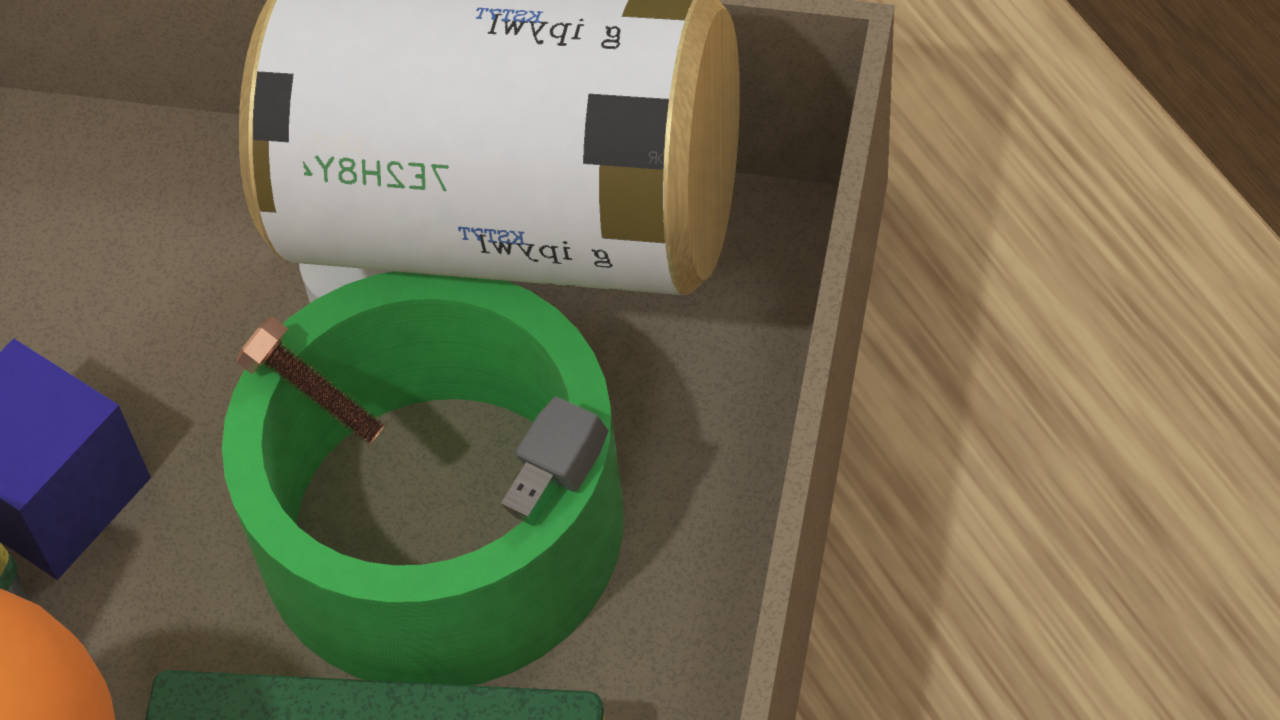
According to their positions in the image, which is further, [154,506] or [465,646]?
[154,506]

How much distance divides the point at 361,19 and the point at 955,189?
0.626 feet

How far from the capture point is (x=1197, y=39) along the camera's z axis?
141.1cm

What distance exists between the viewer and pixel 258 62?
1.962ft

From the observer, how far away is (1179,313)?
2.226 ft

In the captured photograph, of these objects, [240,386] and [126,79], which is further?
[126,79]

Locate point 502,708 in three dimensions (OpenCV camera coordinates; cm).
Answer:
(-3.2, 8.2, 59.2)

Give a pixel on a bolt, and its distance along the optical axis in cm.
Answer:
(305,379), 61.9 cm

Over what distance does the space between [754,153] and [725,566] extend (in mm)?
125

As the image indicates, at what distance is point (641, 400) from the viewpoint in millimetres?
670

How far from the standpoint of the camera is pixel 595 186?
0.583m

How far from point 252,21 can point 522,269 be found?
13.6 centimetres

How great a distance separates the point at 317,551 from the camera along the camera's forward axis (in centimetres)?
59.6

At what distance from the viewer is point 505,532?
0.651 m

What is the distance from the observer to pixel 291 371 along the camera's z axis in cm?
61.8

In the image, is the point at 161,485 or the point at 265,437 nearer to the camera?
the point at 265,437

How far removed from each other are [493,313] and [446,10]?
0.260ft

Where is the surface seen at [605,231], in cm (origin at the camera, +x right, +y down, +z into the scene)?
(-0.8, -3.0, 58.9)
